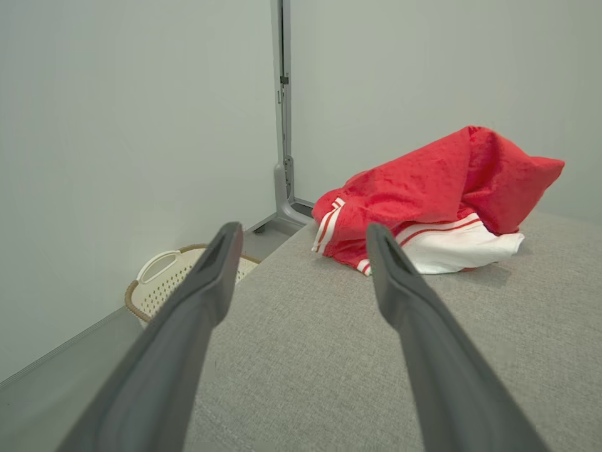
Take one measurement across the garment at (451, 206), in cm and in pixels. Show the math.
Physical size ≈ 25.1 cm
Endpoints: (334, 258), (559, 160)
Size in pixels = √((559 - 334)² + (258 - 160)²) = 245 px
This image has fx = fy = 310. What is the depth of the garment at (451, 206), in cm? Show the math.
Depth = focal length × physical size / size in pixels = 310 × 25.1 / 245 = 31.8 cm
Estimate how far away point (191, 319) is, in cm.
7.1
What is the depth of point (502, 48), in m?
0.63
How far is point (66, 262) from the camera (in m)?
0.54
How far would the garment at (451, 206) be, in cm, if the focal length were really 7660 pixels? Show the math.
Depth = focal length × physical size / size in pixels = 7660 × 25.1 / 245 = 784.8 cm
